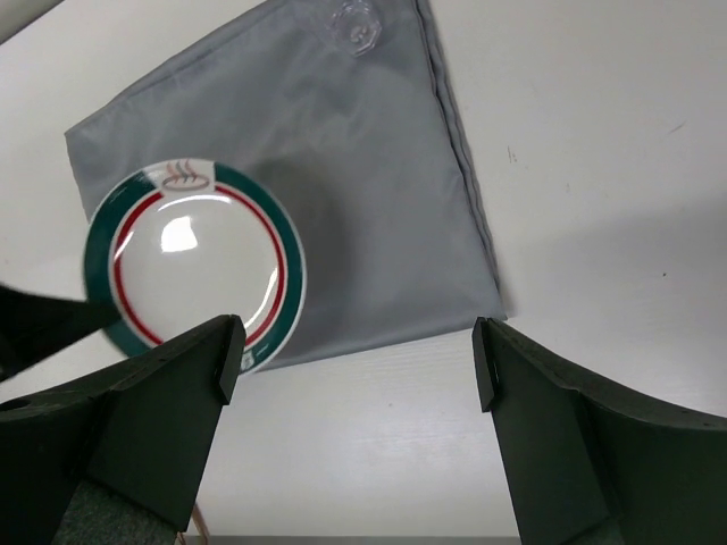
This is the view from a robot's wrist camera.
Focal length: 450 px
Q1. Compare the depth of the spot at pixel 177,394 and the spot at pixel 332,148; which is closer to the camera?
A1. the spot at pixel 177,394

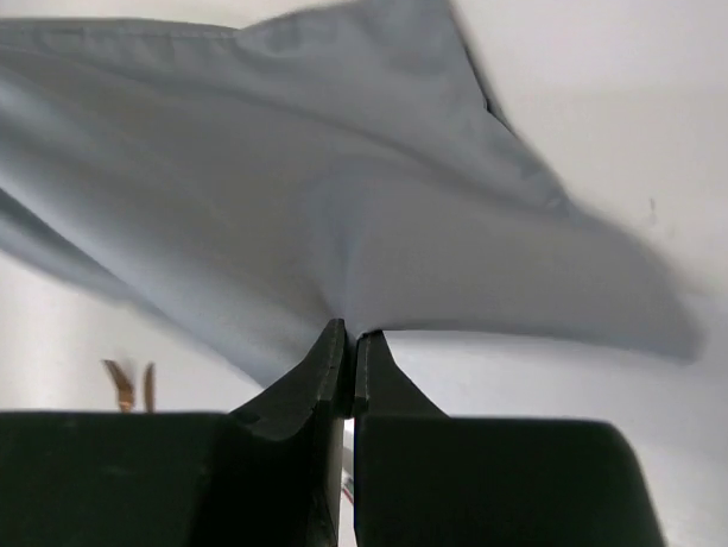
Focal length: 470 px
Q2. Compare the depth of the spot at pixel 493,68 and the spot at pixel 11,394; which is closer to the camera?
A2. the spot at pixel 493,68

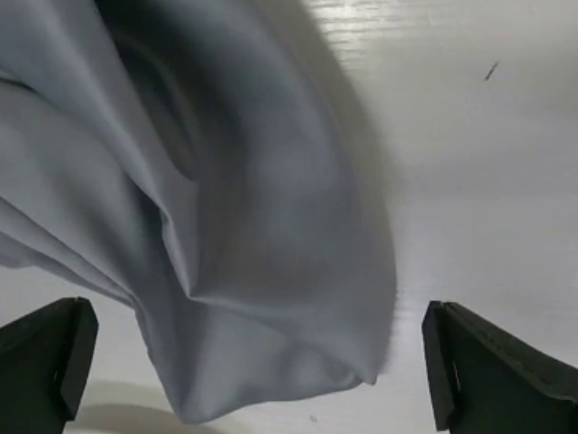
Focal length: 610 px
Q3. Compare the depth of the spot at pixel 306,70 and the spot at pixel 369,400; which is closer to the camera?
A3. the spot at pixel 306,70

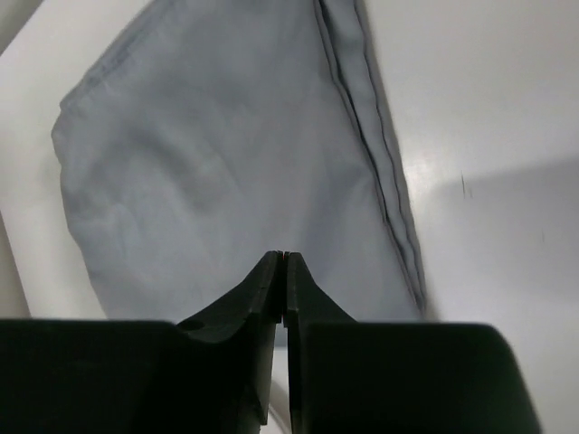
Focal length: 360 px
Q4. Compare the depth of the spot at pixel 341,35 and the spot at pixel 430,354; which is closer to the camera?
A4. the spot at pixel 430,354

